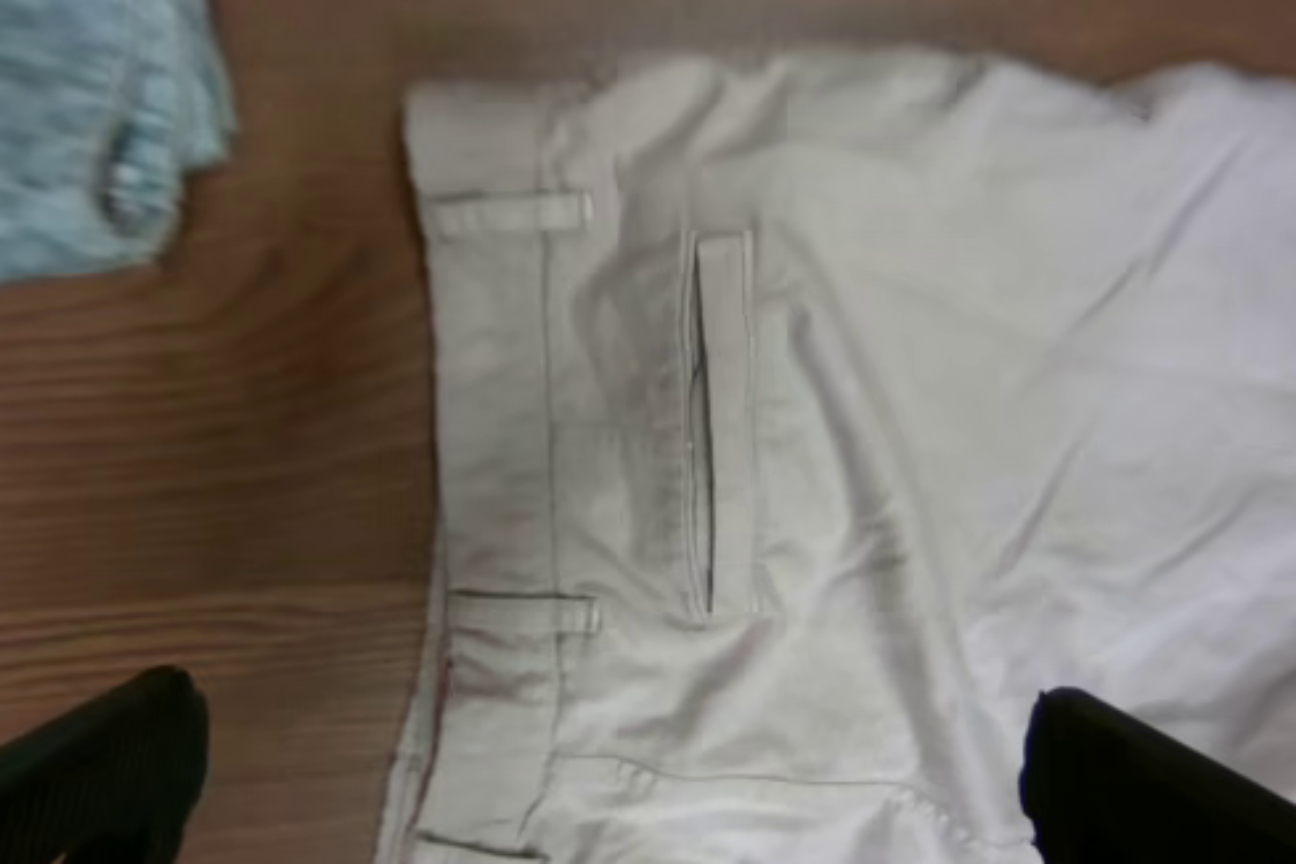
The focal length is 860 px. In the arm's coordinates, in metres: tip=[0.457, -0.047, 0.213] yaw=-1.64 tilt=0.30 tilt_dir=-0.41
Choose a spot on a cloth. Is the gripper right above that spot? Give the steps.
Cloth: at (1, 88)
Where the gripper would land: (553, 403)
Gap right in the image ≈ -0.155 m
Gap up in the image ≈ 0.096 m
Image right, in the arm's axes = (cos(yaw), sin(yaw)) = (cos(-1.64), sin(-1.64)) = (-0.069, -0.998)
Image up, in the arm's axes = (-sin(yaw), cos(yaw)) = (0.998, -0.069)
Move = gap right × image right + gap up × image up = -0.155 × (-0.069, -0.998) + 0.096 × (0.998, -0.069) = (0.107, 0.148) m
Target = tip + move = (0.457, -0.047) + (0.107, 0.148) = (0.564, 0.101) m
Length of the move = √(0.107² + 0.148²) = 0.183 m
Lined up (within 0.02 m)? 0.183 ≥ 0.02, so no
